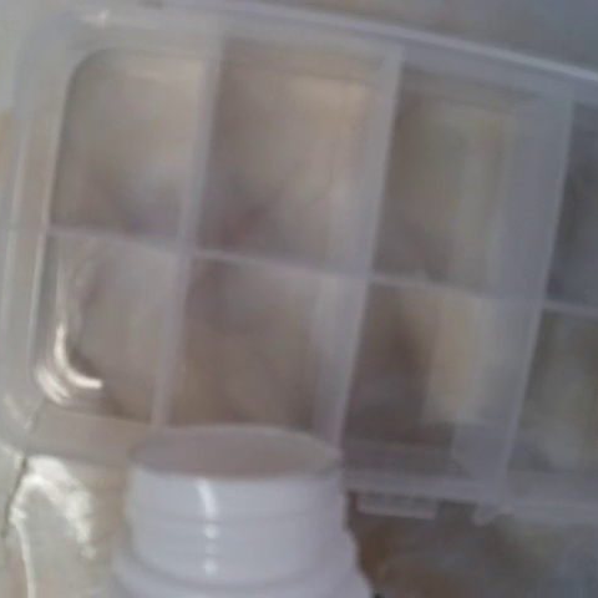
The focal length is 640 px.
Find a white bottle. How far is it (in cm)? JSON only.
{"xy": [234, 507], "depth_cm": 6.1}
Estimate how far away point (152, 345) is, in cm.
10.5
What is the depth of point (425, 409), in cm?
10.5
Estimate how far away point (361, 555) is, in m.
0.108
